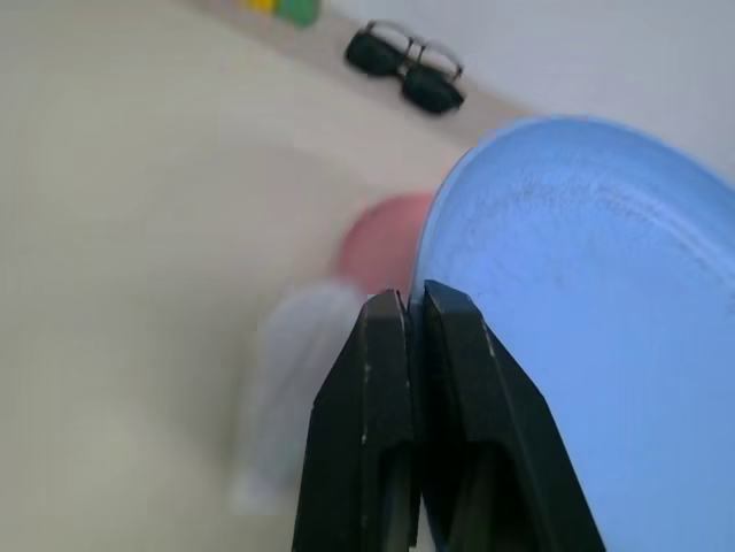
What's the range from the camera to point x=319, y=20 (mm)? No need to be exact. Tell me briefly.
Roughly 584 millimetres.
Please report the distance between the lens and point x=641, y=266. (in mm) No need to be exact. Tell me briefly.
Looks like 168 millimetres.
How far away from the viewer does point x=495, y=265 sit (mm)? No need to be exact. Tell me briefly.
The depth is 137 millimetres.
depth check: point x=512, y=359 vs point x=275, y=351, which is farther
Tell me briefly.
I'd go with point x=275, y=351.
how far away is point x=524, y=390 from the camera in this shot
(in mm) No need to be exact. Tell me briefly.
Looks like 66 millimetres.
